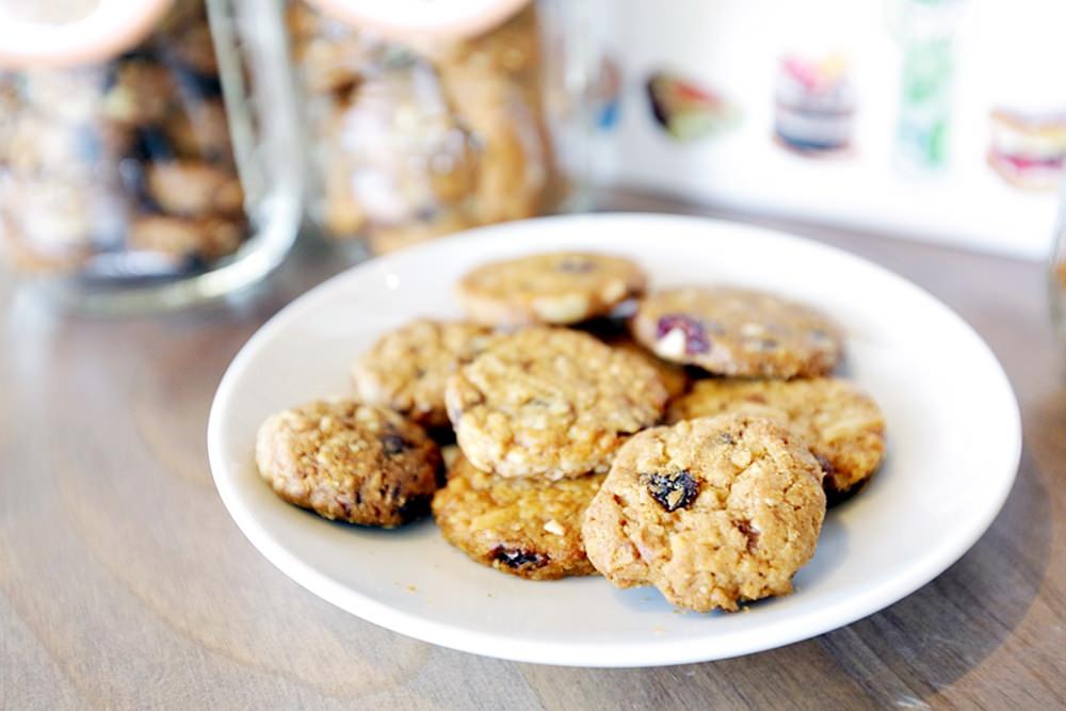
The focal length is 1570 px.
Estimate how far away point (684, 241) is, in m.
0.520
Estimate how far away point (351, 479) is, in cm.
40.7
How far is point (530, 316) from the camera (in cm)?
46.7
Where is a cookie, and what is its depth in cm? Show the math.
Position in the image: (708, 513)
Endpoints: (582, 534), (821, 491)
Apparent size = √((821 − 582)² + (534 − 491)²) = 243 px
True size ≈ 5.8 cm
Distance = focal length × true size ÷ apparent size = 1570 × 5.8 ÷ 243 = 37.5 cm
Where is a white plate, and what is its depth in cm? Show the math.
Position in the image: (592, 611)
Endpoints: (214, 464), (1020, 438)
Apparent size = √((1020 − 214)² + (464 − 438)²) = 806 px
True size ≈ 21.0 cm
Distance = focal length × true size ÷ apparent size = 1570 × 21.0 ÷ 806 = 40.9 cm
